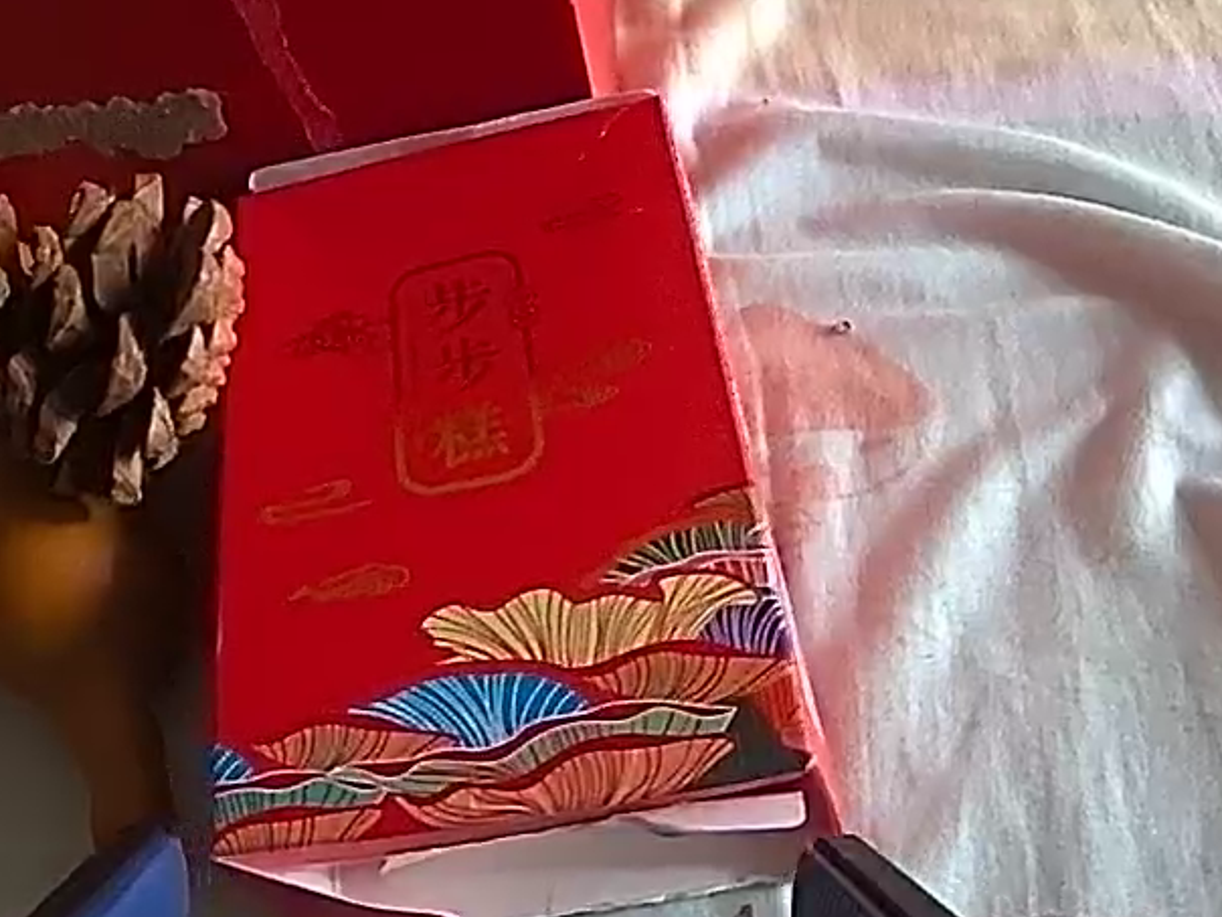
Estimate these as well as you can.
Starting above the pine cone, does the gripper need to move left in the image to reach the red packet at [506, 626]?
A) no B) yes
A
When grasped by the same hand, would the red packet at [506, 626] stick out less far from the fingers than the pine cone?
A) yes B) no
B
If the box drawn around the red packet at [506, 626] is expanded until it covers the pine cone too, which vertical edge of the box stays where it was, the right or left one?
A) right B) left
A
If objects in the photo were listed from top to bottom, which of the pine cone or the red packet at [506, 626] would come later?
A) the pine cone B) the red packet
B
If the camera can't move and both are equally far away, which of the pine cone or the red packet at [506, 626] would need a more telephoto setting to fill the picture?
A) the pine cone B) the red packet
A
